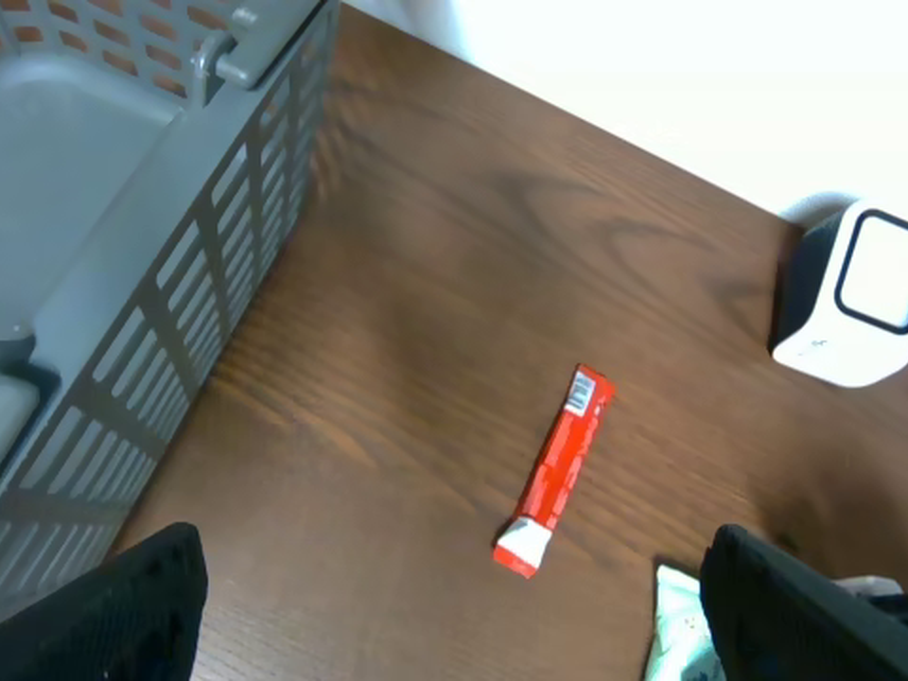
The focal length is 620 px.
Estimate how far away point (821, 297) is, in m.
0.454
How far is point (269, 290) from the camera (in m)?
0.437
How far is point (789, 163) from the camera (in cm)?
50.5
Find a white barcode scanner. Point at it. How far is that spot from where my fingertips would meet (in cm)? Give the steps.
Where the fingertips would meet: at (442, 558), depth ~ 9.5 cm
White barcode scanner: at (863, 265), depth ~ 45.6 cm
Ahead = object depth - fingertip depth = 45.6 - 9.5 = 36.1 cm
Right of the fingertips ~ 31.1 cm
Down from the fingertips ~ -9.0 cm
Straight-line distance = sqrt(ahead**2 + right**2 + down**2) = sqrt(36.1**2 + 31.1**2 + (-9.0)**2) = 48.5 cm
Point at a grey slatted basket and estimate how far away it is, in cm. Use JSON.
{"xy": [76, 133], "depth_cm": 42.2}
